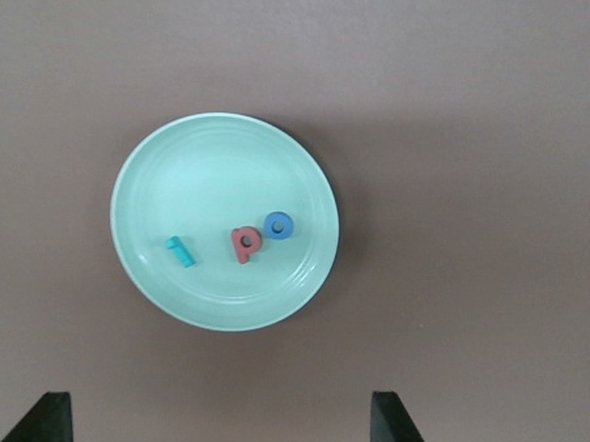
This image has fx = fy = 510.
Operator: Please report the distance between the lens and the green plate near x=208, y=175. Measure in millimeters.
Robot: The depth is 446 millimeters.
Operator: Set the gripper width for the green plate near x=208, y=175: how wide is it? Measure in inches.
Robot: Looks like 8 inches.
